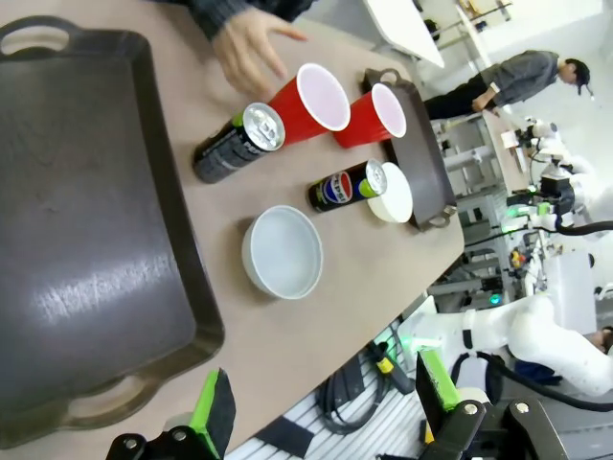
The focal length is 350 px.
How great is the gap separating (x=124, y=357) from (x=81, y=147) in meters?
0.22

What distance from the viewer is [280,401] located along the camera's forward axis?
1.426 feet

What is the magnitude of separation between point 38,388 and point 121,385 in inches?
3.52

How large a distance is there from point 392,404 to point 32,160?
90.4cm

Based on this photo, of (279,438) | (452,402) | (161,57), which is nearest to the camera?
(452,402)

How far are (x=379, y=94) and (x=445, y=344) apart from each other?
26.27 inches

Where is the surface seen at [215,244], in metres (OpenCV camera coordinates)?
(-0.104, 0.009, 0.421)

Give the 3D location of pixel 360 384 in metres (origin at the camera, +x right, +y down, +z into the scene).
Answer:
(0.137, 0.328, 0.720)

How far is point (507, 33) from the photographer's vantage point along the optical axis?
240.1cm

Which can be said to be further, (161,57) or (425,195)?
(425,195)

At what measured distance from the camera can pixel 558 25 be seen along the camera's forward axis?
202.5cm

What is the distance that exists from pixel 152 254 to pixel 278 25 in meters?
0.33

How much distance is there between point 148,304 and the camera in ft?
1.13

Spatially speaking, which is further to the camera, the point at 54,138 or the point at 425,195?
the point at 425,195

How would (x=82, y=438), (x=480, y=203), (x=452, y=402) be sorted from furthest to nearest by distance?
(x=480, y=203) → (x=82, y=438) → (x=452, y=402)

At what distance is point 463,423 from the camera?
0.08 m

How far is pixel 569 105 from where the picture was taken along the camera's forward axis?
2.26m

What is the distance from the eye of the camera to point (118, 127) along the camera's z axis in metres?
0.34

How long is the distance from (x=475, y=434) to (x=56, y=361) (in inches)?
13.02

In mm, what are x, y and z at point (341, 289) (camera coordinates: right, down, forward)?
(69, 85, 559)

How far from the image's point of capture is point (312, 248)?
482 millimetres

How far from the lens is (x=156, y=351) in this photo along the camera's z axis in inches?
13.28

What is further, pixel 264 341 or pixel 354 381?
pixel 354 381
